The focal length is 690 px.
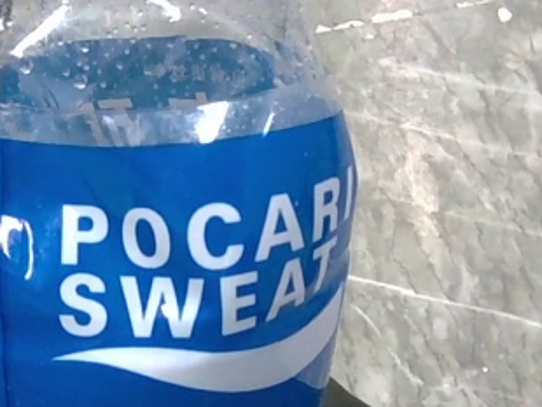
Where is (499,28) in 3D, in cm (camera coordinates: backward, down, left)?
(-34.9, -8.1, -10.6)

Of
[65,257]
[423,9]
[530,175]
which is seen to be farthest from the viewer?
[423,9]

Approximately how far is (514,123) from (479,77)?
0.089 ft

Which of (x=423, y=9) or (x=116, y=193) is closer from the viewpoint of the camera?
(x=116, y=193)

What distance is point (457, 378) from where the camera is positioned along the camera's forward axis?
0.31 metres

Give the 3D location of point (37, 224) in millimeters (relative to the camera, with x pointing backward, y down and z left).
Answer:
(-63, 2, 22)

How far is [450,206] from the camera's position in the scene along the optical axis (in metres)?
0.33

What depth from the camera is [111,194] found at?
0.06 metres

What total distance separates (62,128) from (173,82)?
0.01 meters

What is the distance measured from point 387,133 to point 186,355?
0.29 m

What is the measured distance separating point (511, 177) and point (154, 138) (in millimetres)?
293

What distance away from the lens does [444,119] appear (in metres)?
0.34

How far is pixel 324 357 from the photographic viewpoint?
81 millimetres

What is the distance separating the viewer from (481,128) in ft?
1.11

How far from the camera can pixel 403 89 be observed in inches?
13.62

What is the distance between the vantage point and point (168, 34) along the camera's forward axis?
0.218ft

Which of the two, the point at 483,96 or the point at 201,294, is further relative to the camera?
the point at 483,96

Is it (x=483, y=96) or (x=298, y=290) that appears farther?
(x=483, y=96)

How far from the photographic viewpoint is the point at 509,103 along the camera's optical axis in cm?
34.0

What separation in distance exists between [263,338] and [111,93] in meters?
0.03

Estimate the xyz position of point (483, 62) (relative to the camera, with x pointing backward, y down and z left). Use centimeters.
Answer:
(-34.6, -6.5, -9.8)

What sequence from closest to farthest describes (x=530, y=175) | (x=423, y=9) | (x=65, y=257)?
(x=65, y=257), (x=530, y=175), (x=423, y=9)
